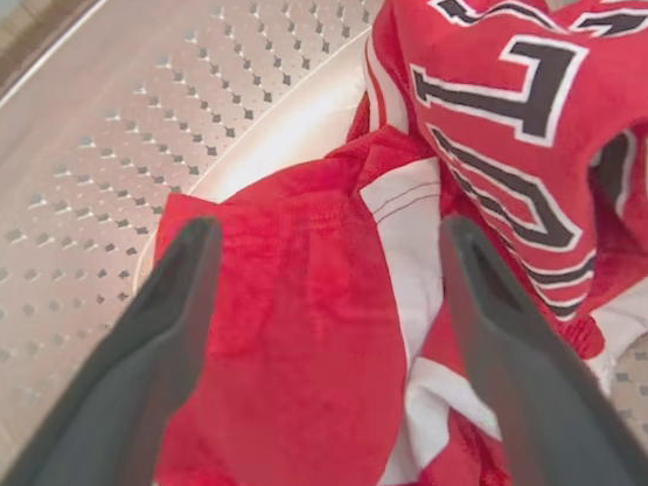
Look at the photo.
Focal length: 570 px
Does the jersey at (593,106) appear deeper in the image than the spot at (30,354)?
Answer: no
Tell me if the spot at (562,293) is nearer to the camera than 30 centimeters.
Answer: yes
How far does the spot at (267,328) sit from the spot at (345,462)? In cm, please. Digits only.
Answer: 5.4
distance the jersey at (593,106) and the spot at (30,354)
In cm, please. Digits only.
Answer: 18.8
